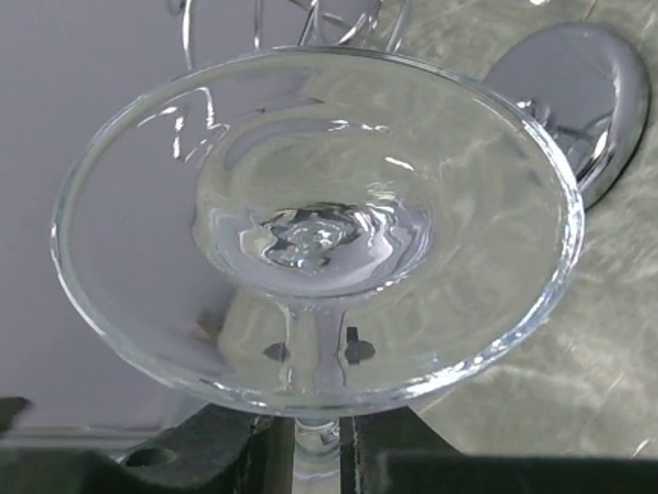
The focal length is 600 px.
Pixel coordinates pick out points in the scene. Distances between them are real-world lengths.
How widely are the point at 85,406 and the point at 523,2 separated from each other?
775 millimetres

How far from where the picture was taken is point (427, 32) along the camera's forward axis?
1.916ft

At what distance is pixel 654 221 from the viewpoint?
35.8cm

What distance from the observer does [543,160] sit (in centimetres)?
13.0

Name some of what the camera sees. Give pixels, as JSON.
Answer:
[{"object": "wine glass", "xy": [318, 231]}]

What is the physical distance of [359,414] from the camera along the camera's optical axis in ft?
0.296

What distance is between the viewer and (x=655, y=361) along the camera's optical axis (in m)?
0.340

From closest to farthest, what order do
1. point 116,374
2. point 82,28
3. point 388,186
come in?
point 388,186, point 82,28, point 116,374

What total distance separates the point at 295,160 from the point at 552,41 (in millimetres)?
355

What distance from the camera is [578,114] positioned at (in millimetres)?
396

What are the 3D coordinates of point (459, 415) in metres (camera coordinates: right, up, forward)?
(0.101, -0.130, 0.455)

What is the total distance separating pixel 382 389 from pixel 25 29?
0.635 meters

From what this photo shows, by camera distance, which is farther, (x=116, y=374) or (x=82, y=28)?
(x=116, y=374)

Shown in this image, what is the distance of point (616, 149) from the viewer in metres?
0.374

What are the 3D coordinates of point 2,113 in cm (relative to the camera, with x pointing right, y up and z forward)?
(-34.0, 13.9, 63.0)

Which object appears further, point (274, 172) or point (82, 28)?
point (82, 28)

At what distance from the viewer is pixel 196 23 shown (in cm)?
65.1
